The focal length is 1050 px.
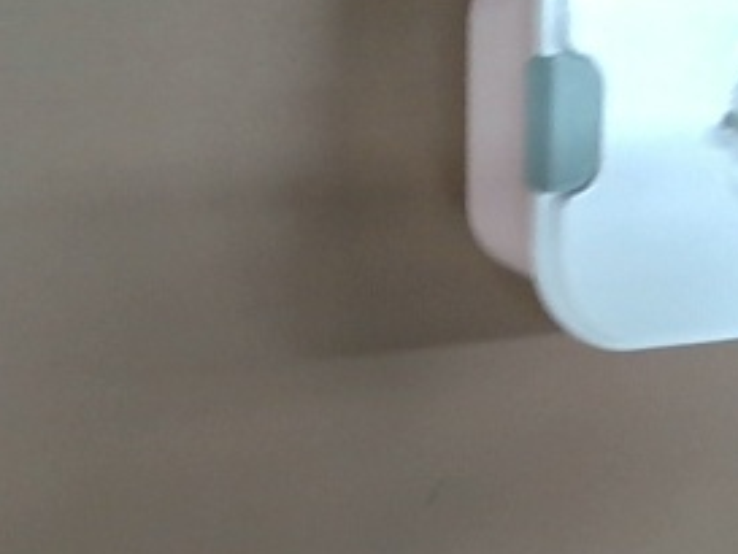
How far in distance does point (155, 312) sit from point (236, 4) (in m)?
0.180

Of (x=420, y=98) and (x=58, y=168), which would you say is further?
(x=420, y=98)

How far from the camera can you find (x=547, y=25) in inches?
20.04

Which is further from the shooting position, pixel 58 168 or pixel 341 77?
pixel 341 77

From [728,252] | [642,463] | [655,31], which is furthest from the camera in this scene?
[642,463]

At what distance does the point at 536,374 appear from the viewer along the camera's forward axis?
71.3 centimetres

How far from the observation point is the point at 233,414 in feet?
2.103

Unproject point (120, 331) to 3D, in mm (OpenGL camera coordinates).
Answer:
(-143, -32, -608)

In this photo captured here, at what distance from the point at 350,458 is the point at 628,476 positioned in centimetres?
22.2

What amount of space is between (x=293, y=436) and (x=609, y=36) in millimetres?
307

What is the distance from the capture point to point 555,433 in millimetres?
727

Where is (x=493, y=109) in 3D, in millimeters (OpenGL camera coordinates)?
(71, 93, -602)

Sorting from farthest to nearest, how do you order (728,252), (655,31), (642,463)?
(642,463)
(728,252)
(655,31)

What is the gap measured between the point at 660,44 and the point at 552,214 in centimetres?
9.9

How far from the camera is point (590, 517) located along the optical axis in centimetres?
75.2

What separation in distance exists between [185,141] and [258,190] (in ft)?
0.165

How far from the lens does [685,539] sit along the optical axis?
2.585 feet

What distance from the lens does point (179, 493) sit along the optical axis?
637mm

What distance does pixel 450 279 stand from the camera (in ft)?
2.223

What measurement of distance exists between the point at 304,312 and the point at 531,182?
18.5cm

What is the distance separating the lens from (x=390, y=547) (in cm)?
69.7

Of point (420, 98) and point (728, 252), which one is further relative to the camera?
point (420, 98)

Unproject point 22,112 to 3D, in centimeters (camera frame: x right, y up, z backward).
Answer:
(-18.3, 8.7, -57.1)
